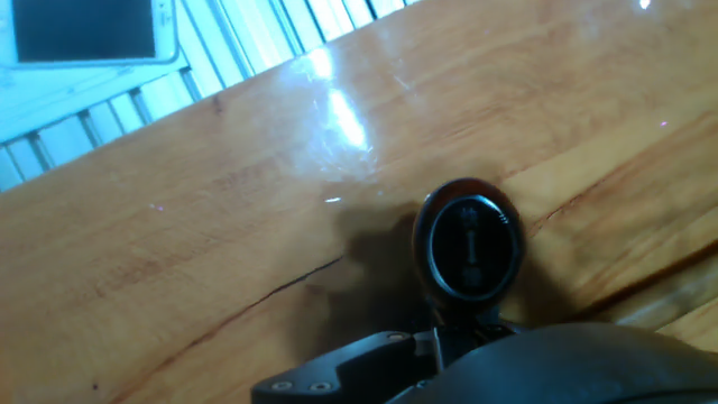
- what's the real distance pixel <163, 221> to pixel <249, 343>
(in inches) Digits only.
= 4.9
- what's the real distance pixel <687, 95> to pixel <404, 132>
(in inches) Digits only.
= 9.6
- what's the real distance pixel <699, 80> to pixel <106, 326>
(in inches) Digits only.
= 21.4
- Let me know the depth of pixel <406, 152>. (in inches) Digits only.
= 16.8
- How far back from the lens is pixel <404, 132> in inches? Digits only.
= 16.7
